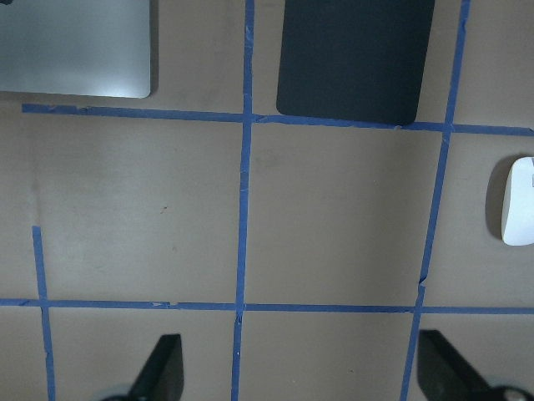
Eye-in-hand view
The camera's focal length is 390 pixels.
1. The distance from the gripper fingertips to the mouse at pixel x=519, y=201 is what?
17 in
